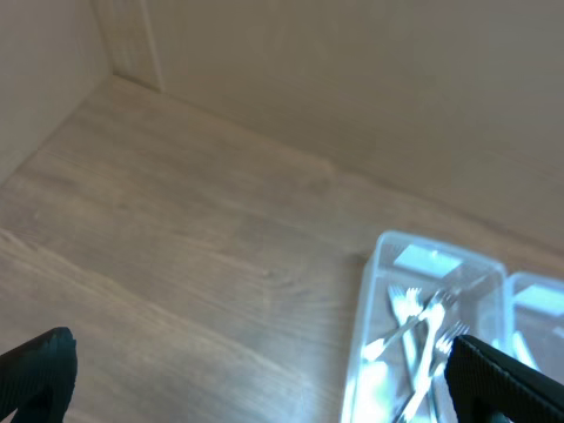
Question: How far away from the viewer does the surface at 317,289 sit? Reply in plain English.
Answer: Around 605 millimeters.

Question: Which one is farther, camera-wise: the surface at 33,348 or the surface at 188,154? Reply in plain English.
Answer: The surface at 188,154 is the more distant one.

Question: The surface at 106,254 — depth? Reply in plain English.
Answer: It's roughly 587 millimeters from the lens.

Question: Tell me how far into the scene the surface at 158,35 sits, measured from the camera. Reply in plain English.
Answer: Depth: 642 millimeters.

